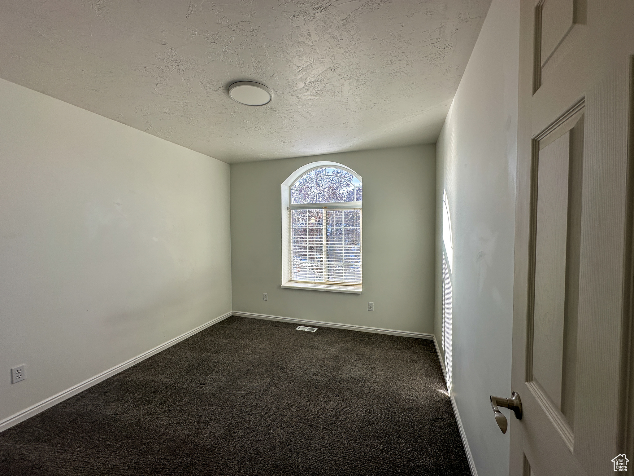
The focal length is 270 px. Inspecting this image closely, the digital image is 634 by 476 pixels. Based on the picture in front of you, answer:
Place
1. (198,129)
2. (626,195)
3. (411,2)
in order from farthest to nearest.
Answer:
(198,129) > (411,2) > (626,195)

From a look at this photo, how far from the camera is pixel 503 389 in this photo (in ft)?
3.59

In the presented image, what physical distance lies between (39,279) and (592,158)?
10.00ft

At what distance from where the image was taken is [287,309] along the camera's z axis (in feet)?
13.3

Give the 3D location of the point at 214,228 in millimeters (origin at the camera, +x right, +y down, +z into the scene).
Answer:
(-1501, -143, 4004)

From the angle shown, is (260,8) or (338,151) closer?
(260,8)

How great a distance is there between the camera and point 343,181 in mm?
3932

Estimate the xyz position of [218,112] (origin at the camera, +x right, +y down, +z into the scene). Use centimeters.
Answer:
(-87, -111, 241)

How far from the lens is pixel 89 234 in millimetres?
2391

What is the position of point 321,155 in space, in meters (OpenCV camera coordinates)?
(0.07, -1.15, 3.81)

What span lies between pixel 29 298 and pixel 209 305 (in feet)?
6.60

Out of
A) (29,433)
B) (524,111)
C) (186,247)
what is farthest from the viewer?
(186,247)

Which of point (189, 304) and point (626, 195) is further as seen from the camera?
point (189, 304)

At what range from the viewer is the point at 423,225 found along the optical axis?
3.40 metres

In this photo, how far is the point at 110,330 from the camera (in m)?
2.57

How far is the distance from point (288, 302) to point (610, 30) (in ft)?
13.0

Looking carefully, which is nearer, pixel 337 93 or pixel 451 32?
pixel 451 32

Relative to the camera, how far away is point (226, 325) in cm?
389

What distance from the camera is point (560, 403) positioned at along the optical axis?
0.53 m

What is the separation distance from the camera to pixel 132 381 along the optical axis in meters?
2.49

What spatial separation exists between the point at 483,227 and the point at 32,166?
307 centimetres

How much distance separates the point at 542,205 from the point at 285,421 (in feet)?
6.82

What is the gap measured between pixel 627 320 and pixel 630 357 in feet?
0.15
